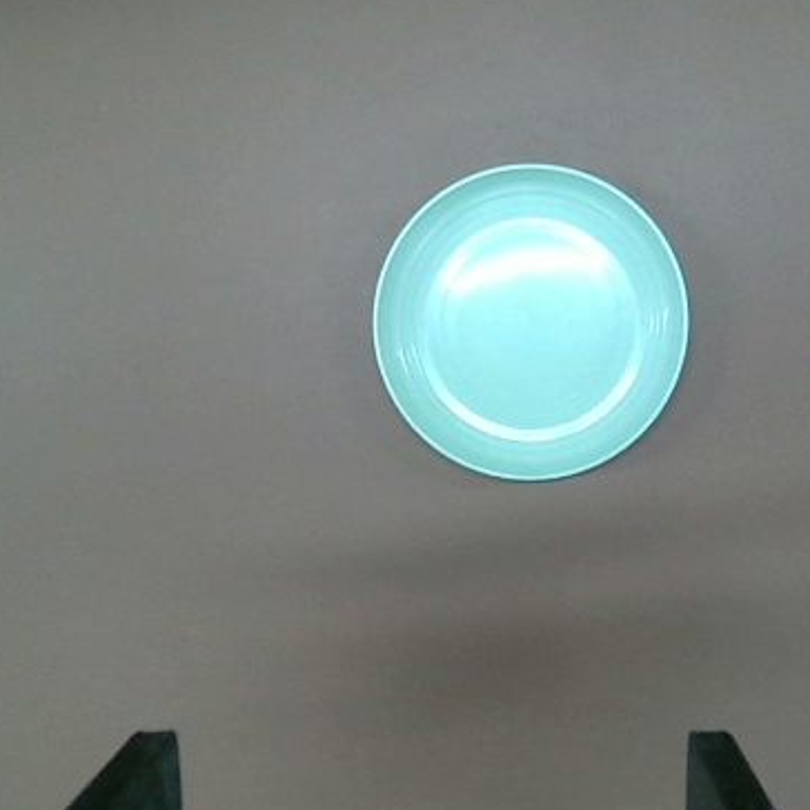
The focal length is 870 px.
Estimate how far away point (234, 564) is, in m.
0.591
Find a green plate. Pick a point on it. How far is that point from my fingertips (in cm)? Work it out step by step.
Where the fingertips would meet: at (435, 749), depth ~ 16.4 cm
Green plate: at (530, 301), depth ~ 55.6 cm
Forward = object depth - fingertip depth = 55.6 - 16.4 = 39.2 cm
Right of the fingertips ~ 3.7 cm
Down from the fingertips ~ -14.1 cm
Straight-line distance = sqrt(forward**2 + right**2 + down**2) = sqrt(39.2**2 + 3.7**2 + (-14.1)**2) = 41.8 cm
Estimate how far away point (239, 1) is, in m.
0.556
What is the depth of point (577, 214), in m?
0.547
